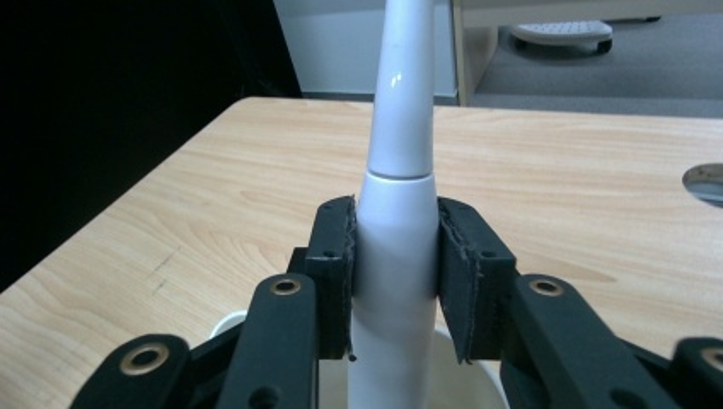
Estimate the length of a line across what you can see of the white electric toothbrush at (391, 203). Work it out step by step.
Physical size ~ 1.9 cm
Edge pixels: (359, 202), (436, 206)
Size in pixels = sqrt((436 - 359)**2 + (206 - 202)**2) = 77 px
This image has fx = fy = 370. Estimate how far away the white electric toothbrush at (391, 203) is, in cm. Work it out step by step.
Distance from the camera = focal length * physical size / size in pixels = 370 * 1.9 / 77 = 9.1 cm
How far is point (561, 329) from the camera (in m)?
0.058
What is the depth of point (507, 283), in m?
0.073
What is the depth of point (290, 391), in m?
0.048
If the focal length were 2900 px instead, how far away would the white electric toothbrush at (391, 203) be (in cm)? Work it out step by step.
Distance from the camera = focal length * physical size / size in pixels = 2900 * 1.9 / 77 = 71.6 cm
